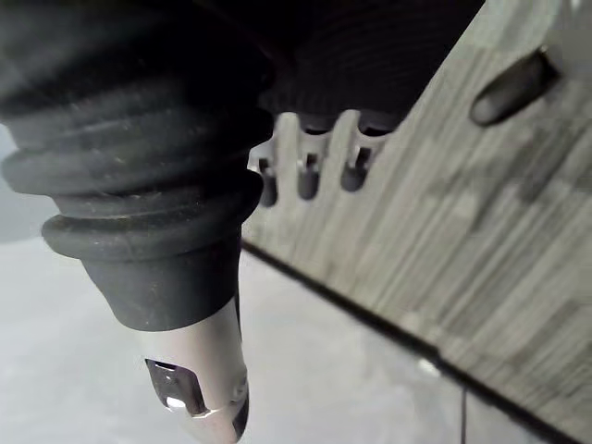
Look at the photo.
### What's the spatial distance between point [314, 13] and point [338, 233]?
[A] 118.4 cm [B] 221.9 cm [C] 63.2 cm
[C]

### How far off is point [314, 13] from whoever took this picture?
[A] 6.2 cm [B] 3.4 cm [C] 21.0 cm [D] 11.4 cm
[A]

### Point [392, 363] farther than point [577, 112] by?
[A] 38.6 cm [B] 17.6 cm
[B]

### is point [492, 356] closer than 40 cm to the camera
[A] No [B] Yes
[A]

